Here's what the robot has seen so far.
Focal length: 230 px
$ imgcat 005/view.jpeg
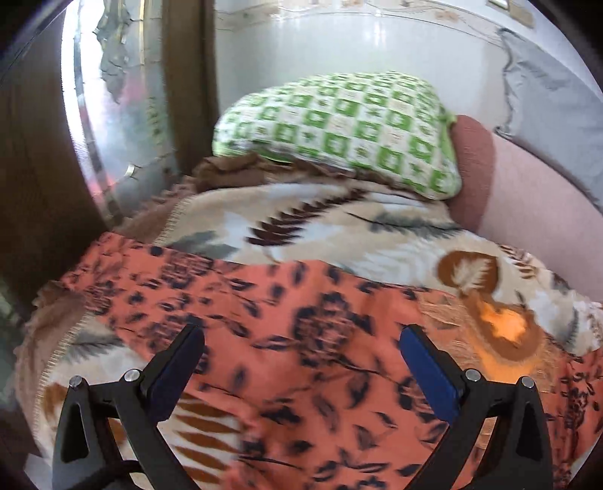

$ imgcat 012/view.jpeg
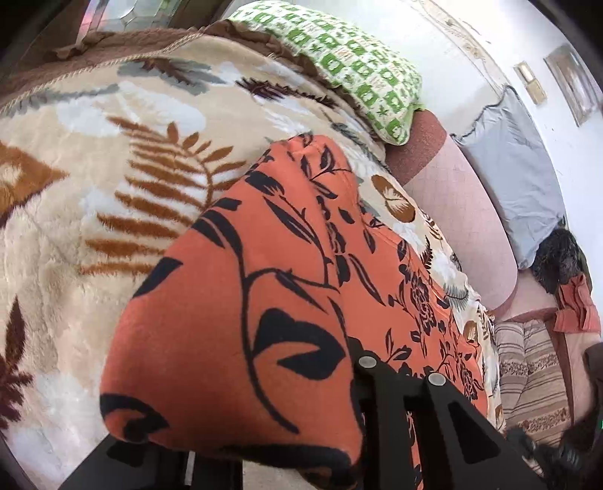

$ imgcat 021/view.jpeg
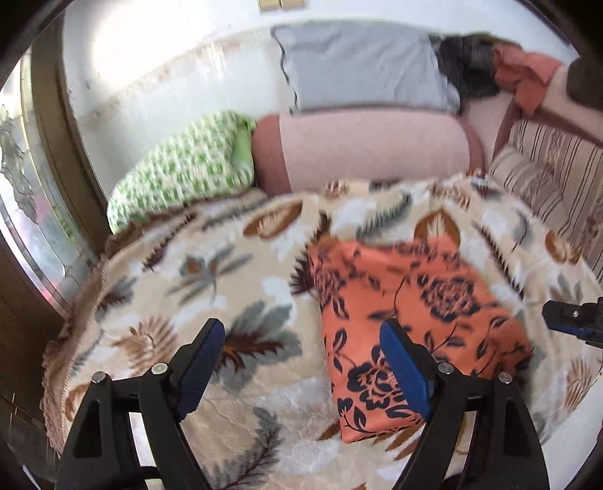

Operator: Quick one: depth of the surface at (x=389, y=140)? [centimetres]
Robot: Around 58.1 centimetres.
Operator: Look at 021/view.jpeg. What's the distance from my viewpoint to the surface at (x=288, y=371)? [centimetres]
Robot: Close to 25.6 centimetres.
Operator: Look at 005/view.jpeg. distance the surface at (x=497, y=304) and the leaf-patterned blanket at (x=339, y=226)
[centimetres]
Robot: It comes to 26.6 centimetres.
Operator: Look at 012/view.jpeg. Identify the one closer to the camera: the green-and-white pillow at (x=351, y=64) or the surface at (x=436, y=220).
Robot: The green-and-white pillow at (x=351, y=64) is closer to the camera.
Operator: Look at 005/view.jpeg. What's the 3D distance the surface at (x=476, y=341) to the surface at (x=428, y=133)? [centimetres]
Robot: It comes to 32.6 centimetres.
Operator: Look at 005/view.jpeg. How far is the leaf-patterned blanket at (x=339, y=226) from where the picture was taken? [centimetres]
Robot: About 32.9 centimetres.
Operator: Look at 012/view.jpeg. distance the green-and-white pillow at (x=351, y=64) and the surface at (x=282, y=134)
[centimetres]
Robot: Estimated: 29.0 centimetres.
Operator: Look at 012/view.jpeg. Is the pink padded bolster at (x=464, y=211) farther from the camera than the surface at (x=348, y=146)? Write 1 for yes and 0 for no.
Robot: 1
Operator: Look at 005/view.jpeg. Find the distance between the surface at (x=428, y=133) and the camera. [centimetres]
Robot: About 30.4 centimetres.
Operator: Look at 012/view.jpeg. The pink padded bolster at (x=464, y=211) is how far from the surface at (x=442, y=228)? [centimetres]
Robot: My estimate is 8.5 centimetres.
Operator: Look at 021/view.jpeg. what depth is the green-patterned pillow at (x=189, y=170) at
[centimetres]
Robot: The camera is 53.4 centimetres from the green-patterned pillow at (x=189, y=170).
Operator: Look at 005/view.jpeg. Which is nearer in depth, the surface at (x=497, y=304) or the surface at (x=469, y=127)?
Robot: The surface at (x=497, y=304) is closer to the camera.
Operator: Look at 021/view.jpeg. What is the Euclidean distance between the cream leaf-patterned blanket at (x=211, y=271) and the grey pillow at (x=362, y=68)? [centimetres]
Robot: It comes to 76.0 centimetres.
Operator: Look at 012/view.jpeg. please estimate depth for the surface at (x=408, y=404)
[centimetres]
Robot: Estimated at 6.6 centimetres.
